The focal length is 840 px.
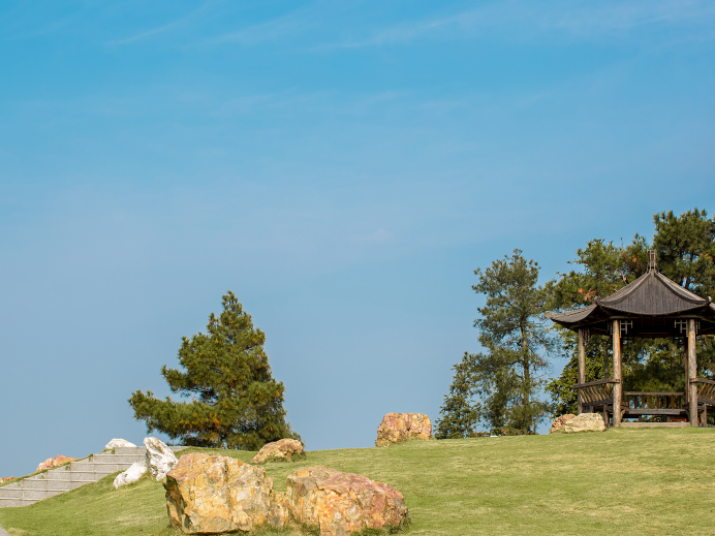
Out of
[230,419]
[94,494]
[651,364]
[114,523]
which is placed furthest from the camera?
[651,364]

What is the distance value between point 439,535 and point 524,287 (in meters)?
27.8

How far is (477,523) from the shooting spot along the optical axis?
11526 millimetres

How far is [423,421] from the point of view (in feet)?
71.5

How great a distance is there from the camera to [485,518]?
11.8 meters

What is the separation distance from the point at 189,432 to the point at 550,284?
702 inches

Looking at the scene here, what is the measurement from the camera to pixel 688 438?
1716 cm

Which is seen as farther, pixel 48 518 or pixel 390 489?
pixel 48 518

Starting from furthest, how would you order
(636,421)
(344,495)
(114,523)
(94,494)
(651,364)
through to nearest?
(651,364) > (636,421) > (94,494) > (114,523) > (344,495)

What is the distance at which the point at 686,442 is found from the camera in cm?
1663

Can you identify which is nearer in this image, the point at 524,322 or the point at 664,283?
the point at 664,283

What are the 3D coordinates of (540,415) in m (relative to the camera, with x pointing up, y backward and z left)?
(-6.26, -35.49, -7.77)

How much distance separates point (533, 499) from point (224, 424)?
17266 mm

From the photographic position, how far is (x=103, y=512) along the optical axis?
1547cm

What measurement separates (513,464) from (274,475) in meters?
4.52

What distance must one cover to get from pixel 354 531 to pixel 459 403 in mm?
26775

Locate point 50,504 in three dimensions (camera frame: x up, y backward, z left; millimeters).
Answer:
(-5041, -18116, 6541)

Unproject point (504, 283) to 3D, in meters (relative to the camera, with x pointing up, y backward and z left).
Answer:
(-0.72, -38.44, -6.75)

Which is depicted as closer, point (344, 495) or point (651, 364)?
point (344, 495)

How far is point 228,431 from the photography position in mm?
28864

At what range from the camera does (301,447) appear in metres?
18.5

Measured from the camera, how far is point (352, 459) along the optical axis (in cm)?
1769

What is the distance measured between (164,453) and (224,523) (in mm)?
6969
